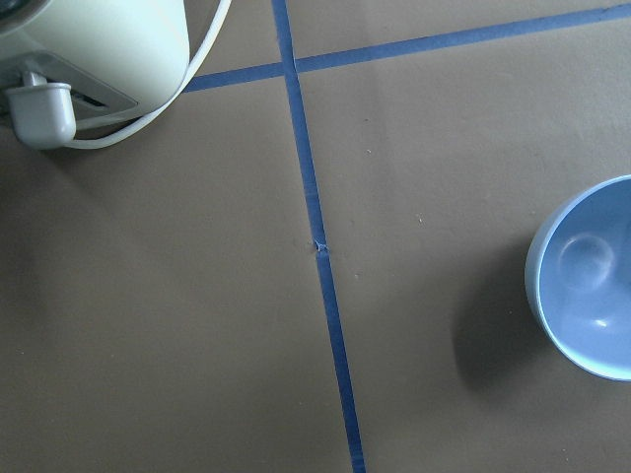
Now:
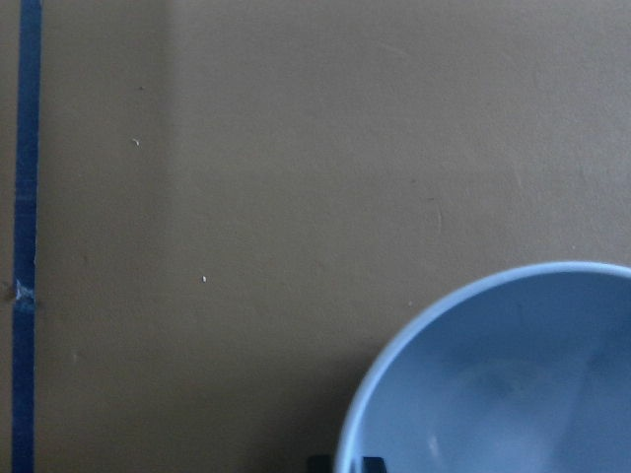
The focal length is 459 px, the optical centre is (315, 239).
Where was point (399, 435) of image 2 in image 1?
[541, 280]
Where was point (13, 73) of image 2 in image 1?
[288, 123]
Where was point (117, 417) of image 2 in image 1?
[386, 303]
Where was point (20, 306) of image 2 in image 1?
[320, 255]
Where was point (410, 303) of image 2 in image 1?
[533, 212]
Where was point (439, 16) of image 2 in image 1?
[526, 51]
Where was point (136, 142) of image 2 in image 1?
[369, 151]
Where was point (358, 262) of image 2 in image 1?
[502, 196]
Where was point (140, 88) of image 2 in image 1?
[365, 119]
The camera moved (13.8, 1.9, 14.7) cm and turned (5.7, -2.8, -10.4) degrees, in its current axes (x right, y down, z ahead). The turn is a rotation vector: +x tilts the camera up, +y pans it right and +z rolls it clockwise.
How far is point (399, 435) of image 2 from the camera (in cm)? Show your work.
Same point in image 1: (541, 280)
Lens distortion: small
Corrected for the turn = (541, 280) rotated by (-5.7, 2.8, 10.4) degrees = (558, 372)
Disparity in x = 558 − 399 = 159 px
Pixels from centre = 558 − 315 = 243 px
Depth = (focal length × move right − pixels from centre × move ahead) / disparity = (459 × 13.8 − 243 × 14.7) / 159 = (6334.2 − 3572.1) / 159 = 2762.1 / 159 = 17.4 cm
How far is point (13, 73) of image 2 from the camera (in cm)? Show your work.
Same point in image 1: (288, 123)
Lens distortion: small
Corrected for the turn = (288, 123) rotated by (-5.7, 2.8, 10.4) degrees = (328, 169)
Disparity in x = 328 − 13 = 315 px
Pixels from centre = 328 − 315 = 13 px
Depth = (focal length × move right − pixels from centre × move ahead) / disparity = (459 × 13.8 − 13 × 14.7) / 315 = (6334.2 − 191.1) / 315 = 6143.1 / 315 = 19.5 cm
